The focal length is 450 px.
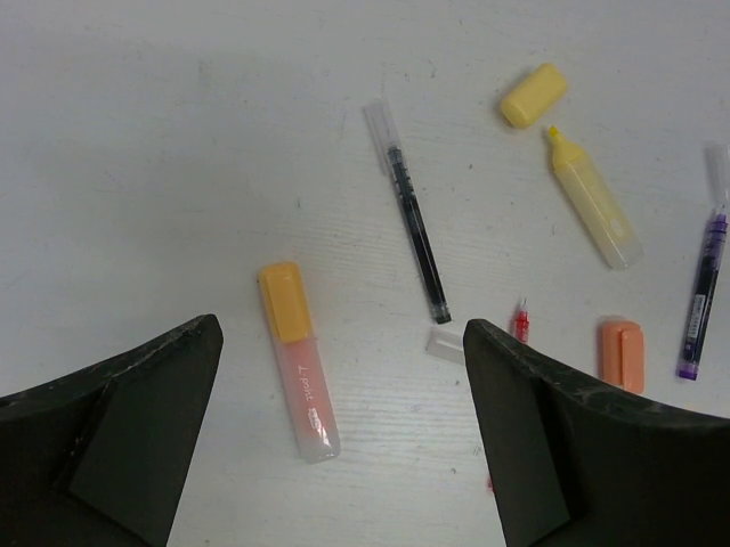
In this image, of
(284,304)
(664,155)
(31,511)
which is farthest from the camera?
(664,155)

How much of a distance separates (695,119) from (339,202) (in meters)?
0.26

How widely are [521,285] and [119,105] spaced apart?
10.58 inches

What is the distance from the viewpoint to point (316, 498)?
27.0 centimetres

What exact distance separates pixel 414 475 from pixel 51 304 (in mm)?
237

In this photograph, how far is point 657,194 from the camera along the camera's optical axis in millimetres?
303

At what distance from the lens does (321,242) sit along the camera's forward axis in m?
0.27

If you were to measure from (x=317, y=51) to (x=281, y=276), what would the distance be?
141 mm

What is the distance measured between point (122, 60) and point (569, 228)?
295 mm

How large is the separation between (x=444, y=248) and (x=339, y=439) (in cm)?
13.4

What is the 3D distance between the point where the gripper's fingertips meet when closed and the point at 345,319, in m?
0.12

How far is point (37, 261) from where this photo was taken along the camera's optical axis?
0.825 ft

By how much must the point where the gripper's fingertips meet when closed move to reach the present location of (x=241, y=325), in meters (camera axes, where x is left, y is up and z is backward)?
(0.063, -0.012, -0.116)

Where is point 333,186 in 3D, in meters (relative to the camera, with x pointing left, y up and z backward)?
(0.014, 0.056, -0.274)

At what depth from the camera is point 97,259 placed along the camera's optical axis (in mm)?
256

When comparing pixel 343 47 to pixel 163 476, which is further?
pixel 343 47

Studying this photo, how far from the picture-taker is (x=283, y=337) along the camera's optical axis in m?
0.25

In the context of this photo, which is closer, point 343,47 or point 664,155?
point 343,47

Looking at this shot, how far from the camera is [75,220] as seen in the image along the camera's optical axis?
0.834 ft

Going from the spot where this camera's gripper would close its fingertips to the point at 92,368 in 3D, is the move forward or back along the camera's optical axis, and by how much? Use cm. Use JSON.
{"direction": "back", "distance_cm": 5.1}

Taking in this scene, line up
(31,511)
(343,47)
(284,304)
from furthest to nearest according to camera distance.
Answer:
(343,47), (284,304), (31,511)

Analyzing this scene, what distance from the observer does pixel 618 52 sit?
30.1 cm

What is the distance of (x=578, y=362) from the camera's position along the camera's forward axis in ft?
0.96

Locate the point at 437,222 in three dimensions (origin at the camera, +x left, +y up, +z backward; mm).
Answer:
(-51, 35, -282)

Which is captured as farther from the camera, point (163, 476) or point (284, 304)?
point (284, 304)

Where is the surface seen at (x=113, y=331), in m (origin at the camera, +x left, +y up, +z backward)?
(0.140, -0.031, -0.256)

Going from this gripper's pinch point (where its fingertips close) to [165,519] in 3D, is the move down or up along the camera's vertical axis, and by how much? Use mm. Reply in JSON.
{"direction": "down", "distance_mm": 44}
